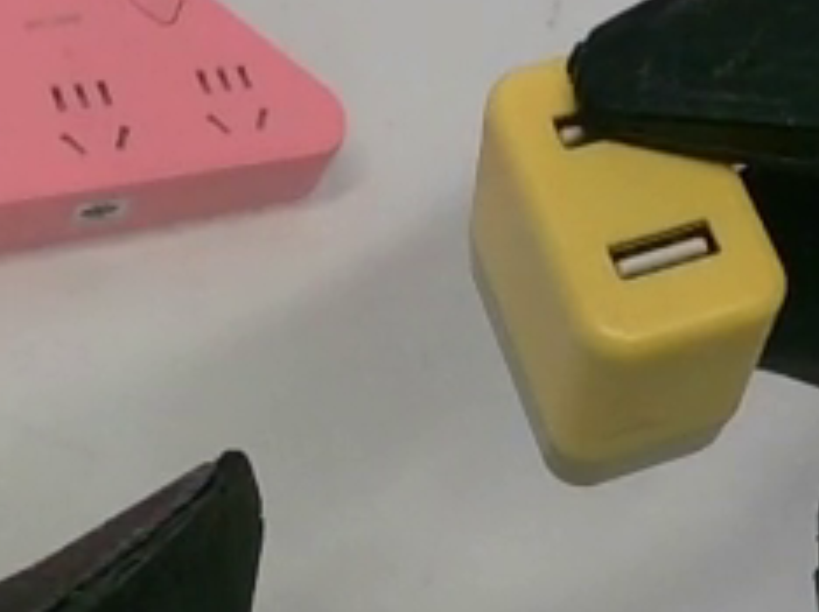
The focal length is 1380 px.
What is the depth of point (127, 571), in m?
0.110
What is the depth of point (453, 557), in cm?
38.0
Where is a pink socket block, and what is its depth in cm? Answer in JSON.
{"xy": [40, 85], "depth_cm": 36.8}
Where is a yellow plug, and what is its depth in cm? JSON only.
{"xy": [621, 260], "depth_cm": 15.7}
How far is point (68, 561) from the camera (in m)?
0.113
